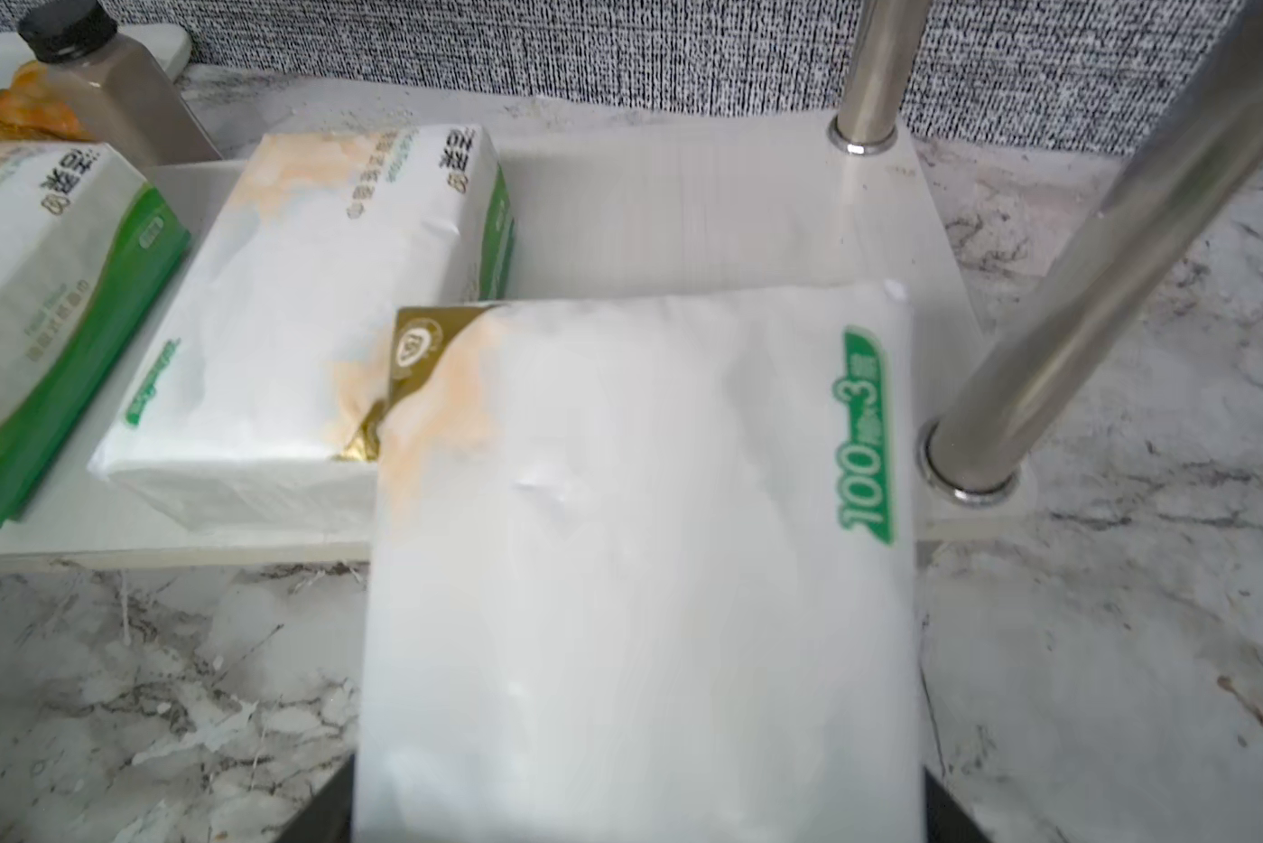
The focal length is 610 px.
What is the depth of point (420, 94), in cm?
45.0
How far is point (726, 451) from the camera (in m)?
0.072
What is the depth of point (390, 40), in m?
0.462
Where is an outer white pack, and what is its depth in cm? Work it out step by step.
Location: (359, 227)
Edge pixels: (204, 528), (431, 126)
Apparent span = √((431 − 204)² + (528 − 126)²) = 462 px
Physical span ≈ 15.0 cm
Depth = focal length × physical span / apparent span = 610 × 15.0 / 462 = 19.8 cm
